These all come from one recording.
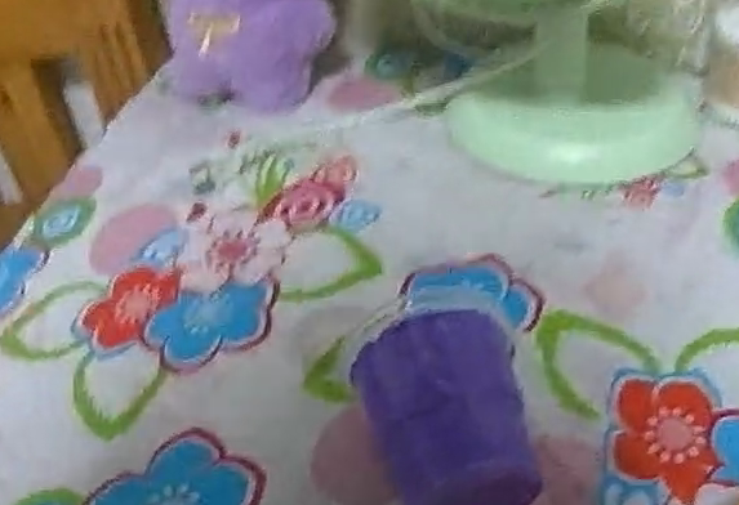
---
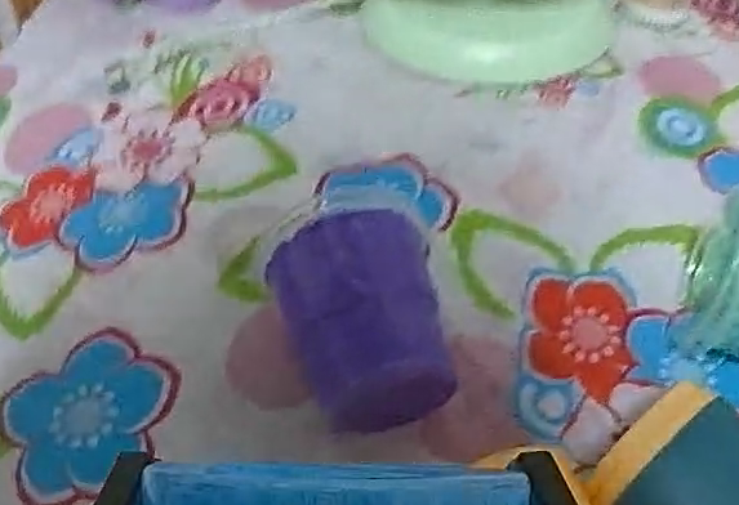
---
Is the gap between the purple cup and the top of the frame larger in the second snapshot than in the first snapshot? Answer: No
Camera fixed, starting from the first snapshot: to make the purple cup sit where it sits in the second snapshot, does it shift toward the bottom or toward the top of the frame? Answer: Toward the top
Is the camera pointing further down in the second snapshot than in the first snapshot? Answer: Yes
